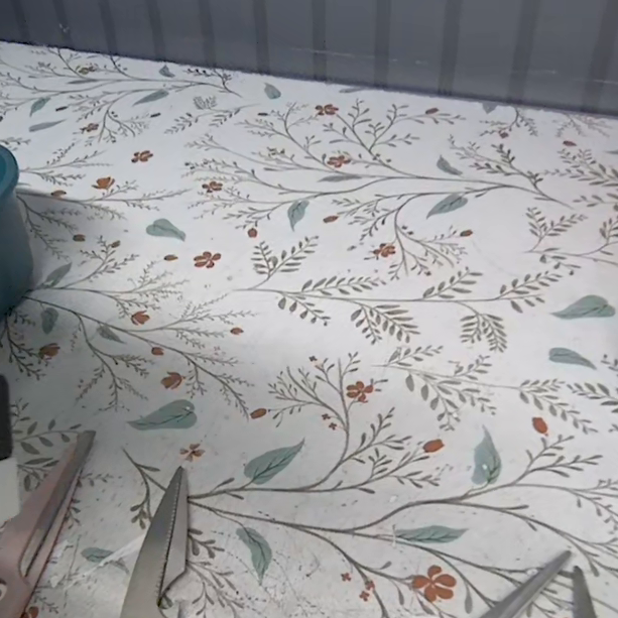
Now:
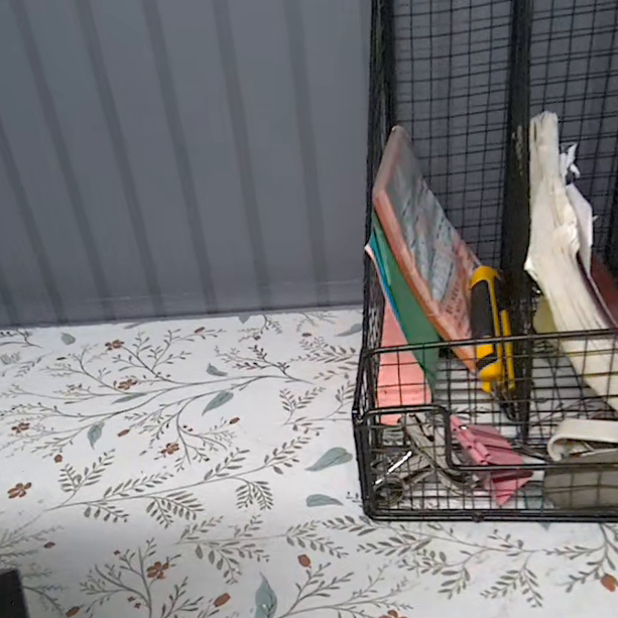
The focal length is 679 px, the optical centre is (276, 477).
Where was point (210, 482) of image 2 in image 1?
[430, 302]
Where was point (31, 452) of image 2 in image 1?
[222, 218]
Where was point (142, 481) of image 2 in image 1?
[348, 282]
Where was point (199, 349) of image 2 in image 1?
[429, 135]
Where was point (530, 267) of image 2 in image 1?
out of view
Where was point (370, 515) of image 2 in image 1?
out of view
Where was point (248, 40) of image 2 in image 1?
out of view
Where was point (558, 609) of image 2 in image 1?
out of view
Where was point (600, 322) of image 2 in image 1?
out of view
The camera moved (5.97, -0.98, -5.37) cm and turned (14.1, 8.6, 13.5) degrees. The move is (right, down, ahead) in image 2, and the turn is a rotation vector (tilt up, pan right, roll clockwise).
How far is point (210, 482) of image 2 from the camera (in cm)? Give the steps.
Same point in image 1: (430, 302)
Lens distortion: small, but non-square pixels can throw off triangulation
Depth by eye ~ 45.3 cm
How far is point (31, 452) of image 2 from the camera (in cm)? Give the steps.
Same point in image 1: (222, 218)
Lens distortion: small, but non-square pixels can throw off triangulation
Depth by eye ~ 51.8 cm
